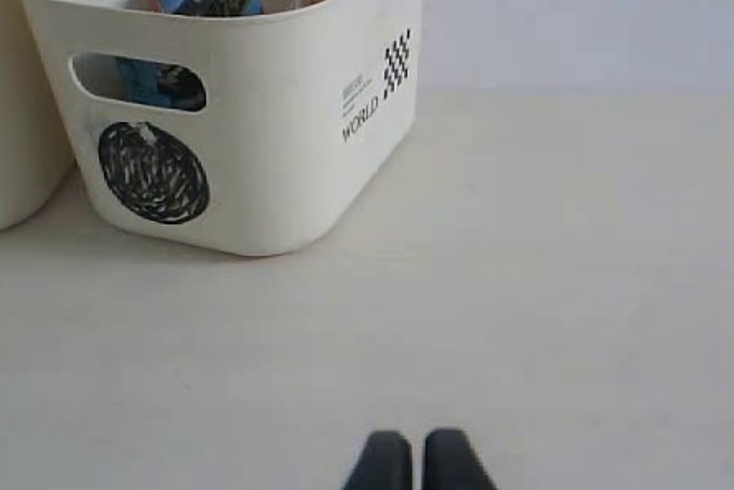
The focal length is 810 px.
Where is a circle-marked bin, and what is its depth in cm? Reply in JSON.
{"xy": [253, 175], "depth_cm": 42.9}
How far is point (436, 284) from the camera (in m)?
0.450
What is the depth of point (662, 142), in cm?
59.2
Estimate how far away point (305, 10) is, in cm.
38.5
